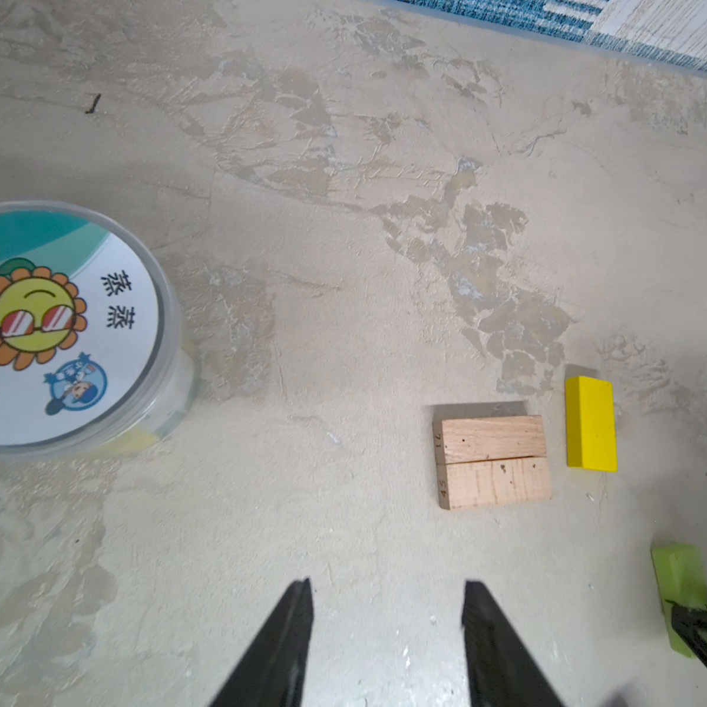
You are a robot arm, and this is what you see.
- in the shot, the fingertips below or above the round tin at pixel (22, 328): Below
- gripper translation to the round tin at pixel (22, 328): Left: 11.8 centimeters, up: 3.3 centimeters, forward: 5.8 centimeters
